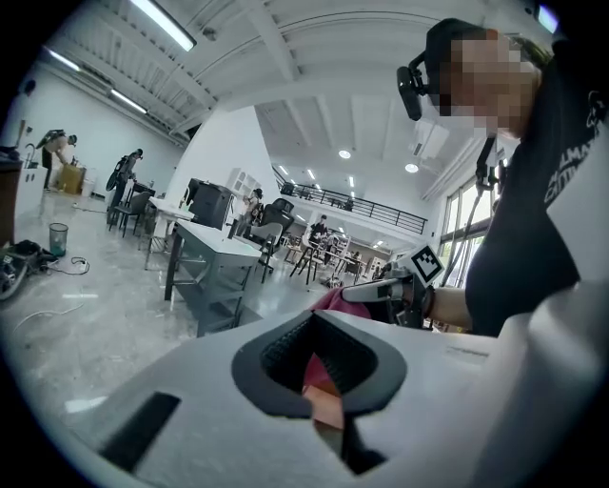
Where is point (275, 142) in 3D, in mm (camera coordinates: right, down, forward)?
(-1958, -5691, 7380)

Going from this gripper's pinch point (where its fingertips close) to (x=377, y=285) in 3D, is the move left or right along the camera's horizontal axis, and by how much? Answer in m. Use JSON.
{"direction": "right", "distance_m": 0.117}

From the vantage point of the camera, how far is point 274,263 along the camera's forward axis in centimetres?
302.8

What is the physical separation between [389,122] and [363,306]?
638.9 cm

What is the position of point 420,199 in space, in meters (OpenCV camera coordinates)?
(5.247, -1.885, 5.673)

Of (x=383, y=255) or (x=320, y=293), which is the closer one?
(x=320, y=293)

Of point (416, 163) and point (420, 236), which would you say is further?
point (420, 236)

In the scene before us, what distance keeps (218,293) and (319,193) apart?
7.20 metres

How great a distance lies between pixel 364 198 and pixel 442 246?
4.03 metres

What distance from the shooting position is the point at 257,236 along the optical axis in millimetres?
1921

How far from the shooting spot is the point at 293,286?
2062 mm

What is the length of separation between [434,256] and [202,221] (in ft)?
8.80

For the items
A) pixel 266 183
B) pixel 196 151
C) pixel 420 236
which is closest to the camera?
pixel 196 151

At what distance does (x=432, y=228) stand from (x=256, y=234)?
6.44m

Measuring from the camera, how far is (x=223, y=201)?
2.15m

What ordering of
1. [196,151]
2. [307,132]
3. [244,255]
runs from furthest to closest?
[307,132] > [196,151] > [244,255]

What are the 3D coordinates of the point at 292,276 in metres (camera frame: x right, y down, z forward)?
(-0.296, 0.679, 2.556)

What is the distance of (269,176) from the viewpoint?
4686 mm

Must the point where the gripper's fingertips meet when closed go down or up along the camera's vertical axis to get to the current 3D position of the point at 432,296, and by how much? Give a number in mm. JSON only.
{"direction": "down", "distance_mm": 62}

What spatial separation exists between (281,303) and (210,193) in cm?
203.5

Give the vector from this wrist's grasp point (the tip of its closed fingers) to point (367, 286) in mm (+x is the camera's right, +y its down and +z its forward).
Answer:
(100, 32, 136)

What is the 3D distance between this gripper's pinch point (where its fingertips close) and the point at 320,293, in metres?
2.26

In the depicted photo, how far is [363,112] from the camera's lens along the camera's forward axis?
13.691 ft

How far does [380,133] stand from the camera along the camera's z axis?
15.740 feet

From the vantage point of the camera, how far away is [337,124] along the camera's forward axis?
5.36m

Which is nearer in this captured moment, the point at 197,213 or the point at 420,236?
the point at 197,213

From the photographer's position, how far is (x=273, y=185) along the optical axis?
5.05 m
